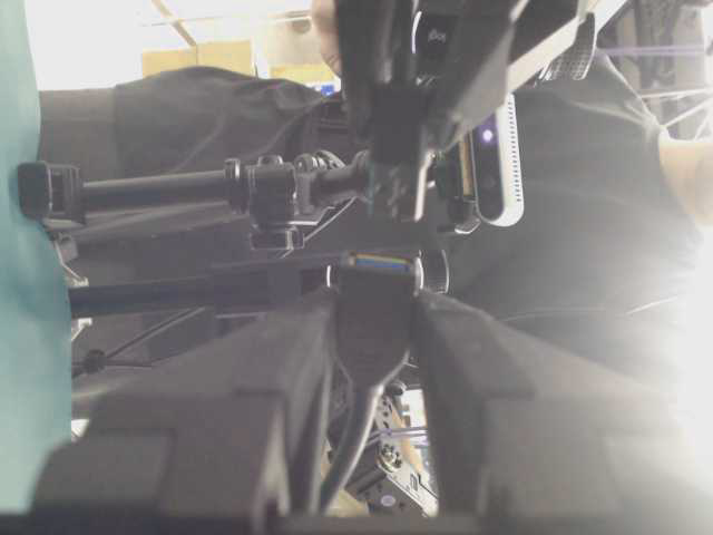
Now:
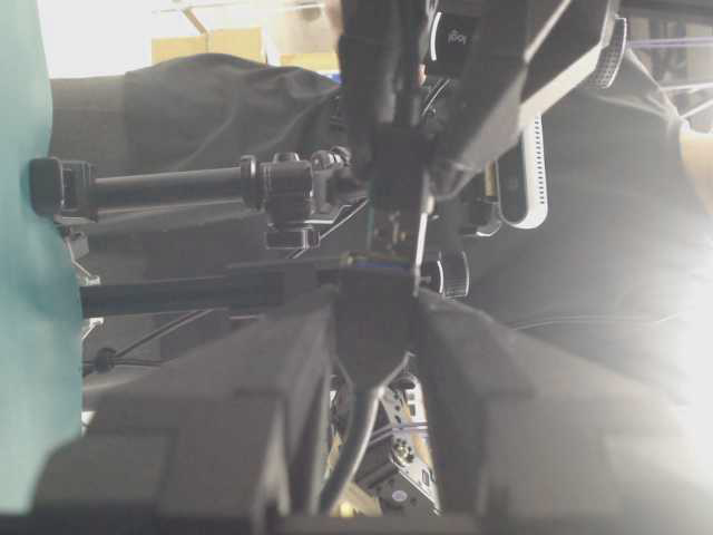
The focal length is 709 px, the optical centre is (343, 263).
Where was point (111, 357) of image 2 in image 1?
[102, 358]
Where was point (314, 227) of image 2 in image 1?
[299, 229]
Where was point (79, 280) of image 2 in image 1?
[68, 281]
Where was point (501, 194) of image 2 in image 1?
[478, 192]
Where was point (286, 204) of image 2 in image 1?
[271, 206]
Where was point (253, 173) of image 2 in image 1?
[237, 175]
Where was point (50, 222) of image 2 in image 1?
[39, 225]
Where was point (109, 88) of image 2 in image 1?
[99, 99]
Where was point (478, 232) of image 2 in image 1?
[456, 229]
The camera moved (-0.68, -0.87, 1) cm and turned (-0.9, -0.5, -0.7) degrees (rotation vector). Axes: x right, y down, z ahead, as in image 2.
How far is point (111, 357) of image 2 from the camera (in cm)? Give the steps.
Match in image 1: (102, 358)
Lens distortion: small
With the camera's turn undone = (102, 358) rotated by (0.9, 0.5, 0.7) degrees = (108, 344)
Shift in y = 344 - 357 = -13 px
Pixels from centre = 344 - 263 = 81 px
Depth = (focal length * move down - pixels from centre * move ahead) / shift = (709 * (-0.87) - 81 * 1) / (-13) = (-616.83 - 81) / (-13) = -697.83 / (-13) = 53.7 cm
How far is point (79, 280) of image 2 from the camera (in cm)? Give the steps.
Match in image 1: (68, 281)
Lens distortion: small
With the camera's turn undone = (68, 281) rotated by (0.9, 0.5, 0.7) degrees = (75, 267)
Shift in y = 267 - 280 = -13 px
Pixels from centre = 267 - 263 = 4 px
Depth = (focal length * move down - pixels from centre * move ahead) / shift = (709 * (-0.87) - 4 * 1) / (-13) = (-616.83 - 4) / (-13) = -620.83 / (-13) = 47.8 cm
